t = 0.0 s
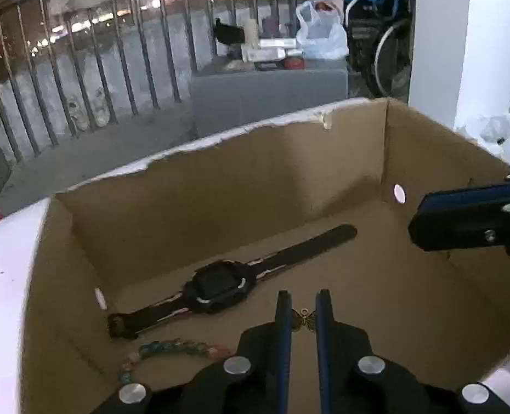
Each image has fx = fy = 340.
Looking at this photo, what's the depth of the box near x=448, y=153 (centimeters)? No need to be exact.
About 22 cm.
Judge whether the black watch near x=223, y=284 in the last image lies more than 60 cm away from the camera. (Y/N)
N.
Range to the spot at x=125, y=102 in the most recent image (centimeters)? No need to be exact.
About 201 cm.
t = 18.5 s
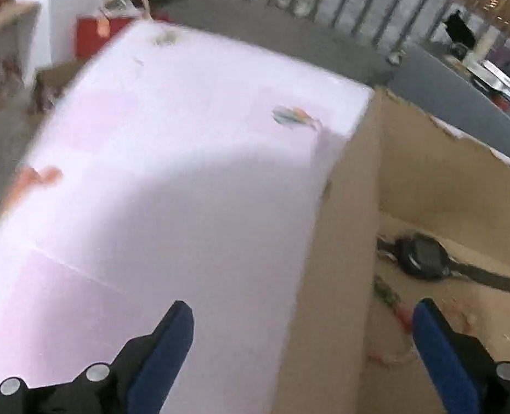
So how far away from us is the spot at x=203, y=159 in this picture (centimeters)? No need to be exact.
About 29 cm.
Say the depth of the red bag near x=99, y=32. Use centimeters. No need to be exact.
About 92 cm.
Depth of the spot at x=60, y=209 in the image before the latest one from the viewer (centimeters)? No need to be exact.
About 22 cm.
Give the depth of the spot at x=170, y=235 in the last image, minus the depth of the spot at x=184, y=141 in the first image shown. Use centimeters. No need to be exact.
-143 cm.
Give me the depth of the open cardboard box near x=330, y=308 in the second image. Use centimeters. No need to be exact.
About 15 cm.
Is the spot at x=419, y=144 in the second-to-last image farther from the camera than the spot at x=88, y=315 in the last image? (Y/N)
Y.
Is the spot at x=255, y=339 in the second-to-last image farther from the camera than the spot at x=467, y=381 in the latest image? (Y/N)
Y.
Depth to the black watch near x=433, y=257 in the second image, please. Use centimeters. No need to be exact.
About 26 cm.
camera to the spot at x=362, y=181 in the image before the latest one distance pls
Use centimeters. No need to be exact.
About 31 cm.
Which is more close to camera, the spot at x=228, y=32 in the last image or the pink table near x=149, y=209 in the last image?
The pink table near x=149, y=209 in the last image.
